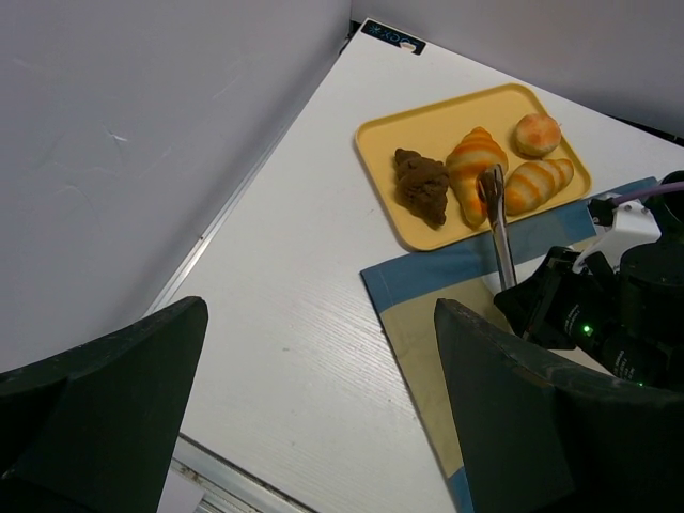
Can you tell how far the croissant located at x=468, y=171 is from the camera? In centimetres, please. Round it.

Maybe 57 centimetres.

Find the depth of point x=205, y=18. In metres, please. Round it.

That's 0.40 metres.

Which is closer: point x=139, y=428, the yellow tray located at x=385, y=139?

Point x=139, y=428 is nearer.

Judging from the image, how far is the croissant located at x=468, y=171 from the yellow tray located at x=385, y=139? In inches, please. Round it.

Roughly 5 inches.

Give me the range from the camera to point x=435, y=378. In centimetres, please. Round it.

Close to 50 centimetres.

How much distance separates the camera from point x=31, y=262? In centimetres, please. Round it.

Somewhere near 35 centimetres.

